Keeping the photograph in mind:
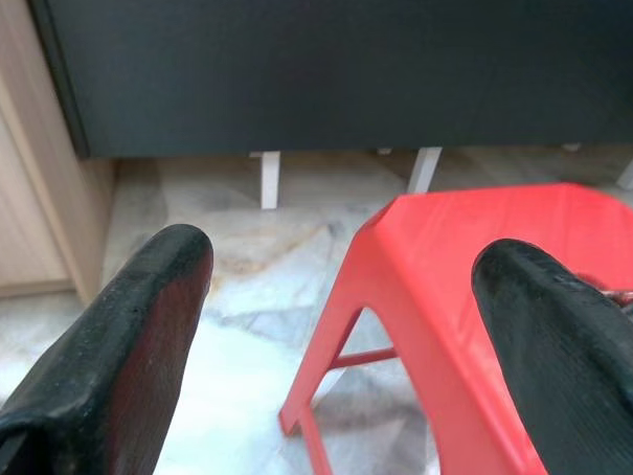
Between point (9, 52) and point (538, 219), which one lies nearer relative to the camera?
point (538, 219)

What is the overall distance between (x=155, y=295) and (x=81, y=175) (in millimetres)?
801

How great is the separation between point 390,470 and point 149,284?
680 millimetres

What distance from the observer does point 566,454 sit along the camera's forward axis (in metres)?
0.070

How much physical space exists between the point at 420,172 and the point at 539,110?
297 mm

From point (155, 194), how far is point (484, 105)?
0.788 metres

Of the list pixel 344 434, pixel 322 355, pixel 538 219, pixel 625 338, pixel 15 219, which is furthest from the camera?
pixel 344 434

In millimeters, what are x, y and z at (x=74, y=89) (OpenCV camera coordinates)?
(-381, -233, 663)

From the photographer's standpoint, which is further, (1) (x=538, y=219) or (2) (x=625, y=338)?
(1) (x=538, y=219)

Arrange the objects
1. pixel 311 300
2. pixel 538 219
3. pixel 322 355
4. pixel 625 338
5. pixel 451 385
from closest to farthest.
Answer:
pixel 625 338 → pixel 451 385 → pixel 538 219 → pixel 322 355 → pixel 311 300

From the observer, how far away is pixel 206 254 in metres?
0.101

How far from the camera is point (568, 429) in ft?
0.227

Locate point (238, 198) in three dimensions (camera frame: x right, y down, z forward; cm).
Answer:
(-20.2, -10.1, 108.8)

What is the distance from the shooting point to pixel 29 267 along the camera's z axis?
66.4cm

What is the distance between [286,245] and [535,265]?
899 mm

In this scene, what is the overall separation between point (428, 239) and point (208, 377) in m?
0.515

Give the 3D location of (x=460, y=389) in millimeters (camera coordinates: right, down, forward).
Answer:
(88, 93, 261)

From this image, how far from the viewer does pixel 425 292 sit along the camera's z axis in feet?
0.994

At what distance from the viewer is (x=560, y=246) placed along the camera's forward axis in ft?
1.189

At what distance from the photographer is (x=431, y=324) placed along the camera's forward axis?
0.955ft

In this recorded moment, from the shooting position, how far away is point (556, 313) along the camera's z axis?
7.2 centimetres

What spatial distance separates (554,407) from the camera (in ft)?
0.237
